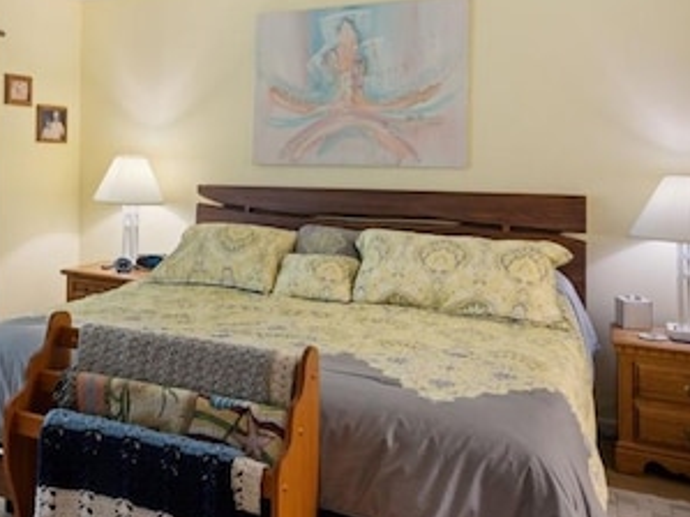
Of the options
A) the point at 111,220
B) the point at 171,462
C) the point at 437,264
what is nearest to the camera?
the point at 171,462

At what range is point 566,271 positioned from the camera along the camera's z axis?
3643 mm

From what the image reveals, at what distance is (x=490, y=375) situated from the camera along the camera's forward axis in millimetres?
2235

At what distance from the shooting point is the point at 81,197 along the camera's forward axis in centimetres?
460

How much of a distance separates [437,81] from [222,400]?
253 cm

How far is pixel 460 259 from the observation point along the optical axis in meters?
3.21

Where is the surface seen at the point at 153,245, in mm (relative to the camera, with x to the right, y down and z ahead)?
(-1279, -83, 4411)

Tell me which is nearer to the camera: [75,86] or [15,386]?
[15,386]

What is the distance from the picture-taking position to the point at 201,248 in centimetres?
350

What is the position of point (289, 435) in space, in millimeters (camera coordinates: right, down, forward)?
(-141, 398, 1642)

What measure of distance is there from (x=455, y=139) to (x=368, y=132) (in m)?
0.47

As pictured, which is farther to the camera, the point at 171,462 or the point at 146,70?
the point at 146,70

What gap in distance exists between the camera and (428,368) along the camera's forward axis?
2240mm

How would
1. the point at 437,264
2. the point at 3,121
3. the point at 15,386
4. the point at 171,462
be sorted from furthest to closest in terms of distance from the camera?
1. the point at 3,121
2. the point at 437,264
3. the point at 15,386
4. the point at 171,462

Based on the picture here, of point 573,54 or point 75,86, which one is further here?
point 75,86

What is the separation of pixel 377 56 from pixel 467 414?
245 centimetres

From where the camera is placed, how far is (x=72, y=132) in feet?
14.6

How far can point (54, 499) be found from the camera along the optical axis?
5.78 feet

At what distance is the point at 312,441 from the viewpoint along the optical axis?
5.88ft

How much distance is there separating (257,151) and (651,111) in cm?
203

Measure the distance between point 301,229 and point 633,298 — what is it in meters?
1.56

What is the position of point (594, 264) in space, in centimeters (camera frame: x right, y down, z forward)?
(116, 0, 370)

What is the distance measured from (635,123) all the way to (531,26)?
26.6 inches
